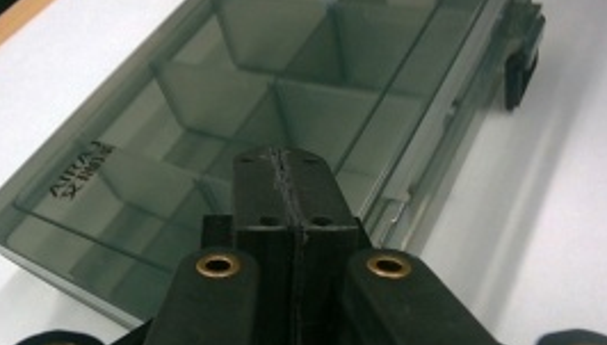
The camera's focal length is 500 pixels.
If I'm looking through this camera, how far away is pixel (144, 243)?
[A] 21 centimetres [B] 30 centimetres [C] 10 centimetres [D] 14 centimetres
D
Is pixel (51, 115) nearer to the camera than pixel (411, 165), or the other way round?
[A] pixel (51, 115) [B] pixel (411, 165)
B
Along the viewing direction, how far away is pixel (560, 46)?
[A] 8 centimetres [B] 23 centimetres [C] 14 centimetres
B
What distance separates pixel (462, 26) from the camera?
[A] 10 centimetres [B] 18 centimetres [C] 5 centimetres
B
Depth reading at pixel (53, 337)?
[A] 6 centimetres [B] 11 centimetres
A
